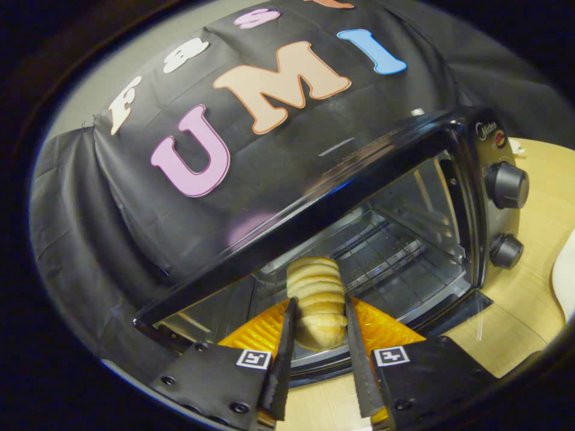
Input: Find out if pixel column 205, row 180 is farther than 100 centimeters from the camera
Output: No.
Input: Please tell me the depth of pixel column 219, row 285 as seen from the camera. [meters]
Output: 0.102 meters.
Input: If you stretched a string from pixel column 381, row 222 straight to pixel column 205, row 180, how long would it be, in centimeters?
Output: 55.4 centimeters.
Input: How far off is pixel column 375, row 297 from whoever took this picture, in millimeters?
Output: 204 millimeters.
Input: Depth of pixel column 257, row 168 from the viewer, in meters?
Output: 0.586 meters.
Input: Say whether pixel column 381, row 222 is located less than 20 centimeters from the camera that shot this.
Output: No.
